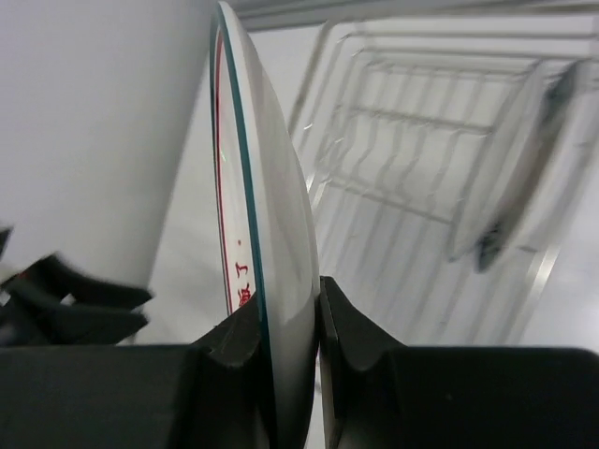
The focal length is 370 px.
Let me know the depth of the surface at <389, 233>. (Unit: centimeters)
Approximately 47.1 cm.

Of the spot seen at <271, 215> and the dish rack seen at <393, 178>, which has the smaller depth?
The spot seen at <271, 215> sits closer.

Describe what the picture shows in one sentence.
Black gripper fingers hold a white plate with a dark green rim and red markings, seen nearly edge-on, with a blurry wire rack holding another dish on a pale surface behind it.

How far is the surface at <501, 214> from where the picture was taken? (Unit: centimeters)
The camera is 39.5 cm from the surface at <501, 214>.

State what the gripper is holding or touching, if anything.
The gripper is holding a white plate with a dark green rim.

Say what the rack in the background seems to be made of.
It seems to be made of metal wire.

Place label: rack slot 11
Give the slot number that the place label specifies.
The label specifies slot 11.

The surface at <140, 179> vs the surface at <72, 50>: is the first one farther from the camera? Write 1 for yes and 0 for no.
1

